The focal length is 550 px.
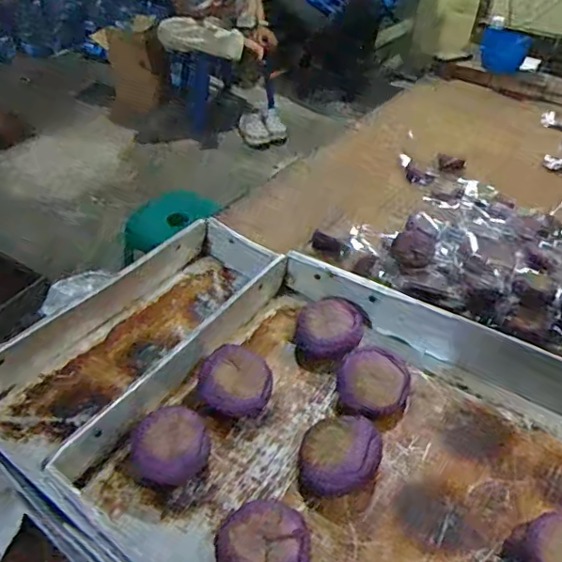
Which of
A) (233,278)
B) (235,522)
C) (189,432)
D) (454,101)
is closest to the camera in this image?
(235,522)

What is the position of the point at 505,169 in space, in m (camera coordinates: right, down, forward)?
(0.608, -0.302, 1.501)

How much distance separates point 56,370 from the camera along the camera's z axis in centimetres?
63.7

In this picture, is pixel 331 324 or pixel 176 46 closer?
pixel 331 324

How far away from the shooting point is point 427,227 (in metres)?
1.167

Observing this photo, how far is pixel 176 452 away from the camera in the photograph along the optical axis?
1.736 feet

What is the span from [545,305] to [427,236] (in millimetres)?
256

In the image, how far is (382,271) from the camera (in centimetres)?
108.8

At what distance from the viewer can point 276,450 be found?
1.909ft

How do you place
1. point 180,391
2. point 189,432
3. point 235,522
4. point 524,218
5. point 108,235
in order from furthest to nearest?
1. point 108,235
2. point 524,218
3. point 180,391
4. point 189,432
5. point 235,522

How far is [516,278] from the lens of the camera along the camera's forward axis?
1.071 meters

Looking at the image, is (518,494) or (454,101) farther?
(454,101)

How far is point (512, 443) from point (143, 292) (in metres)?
0.481

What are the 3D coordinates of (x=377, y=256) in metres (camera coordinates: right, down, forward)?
(0.197, -0.051, 1.130)

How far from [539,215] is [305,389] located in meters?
0.866

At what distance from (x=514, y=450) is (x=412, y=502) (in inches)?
5.13

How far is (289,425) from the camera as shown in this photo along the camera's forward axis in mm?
604

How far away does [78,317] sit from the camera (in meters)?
0.658

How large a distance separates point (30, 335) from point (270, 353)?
27.4 cm

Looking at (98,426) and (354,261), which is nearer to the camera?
(98,426)

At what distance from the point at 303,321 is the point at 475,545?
30.9 centimetres

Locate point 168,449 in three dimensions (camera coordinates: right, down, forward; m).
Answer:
(-0.107, 0.161, 0.529)

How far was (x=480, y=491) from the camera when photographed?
1.783 ft
